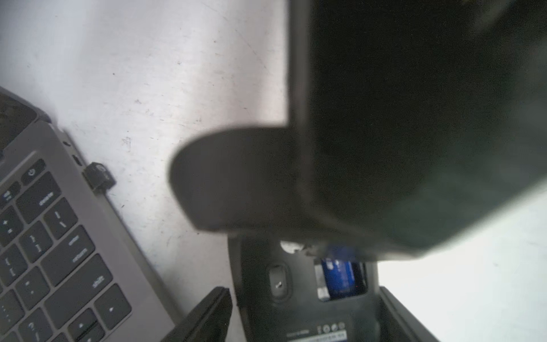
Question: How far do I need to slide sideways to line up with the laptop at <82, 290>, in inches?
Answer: 4.5 in to the left or so.

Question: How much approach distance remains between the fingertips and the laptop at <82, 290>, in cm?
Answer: Roughly 0.7 cm ahead of the tips.

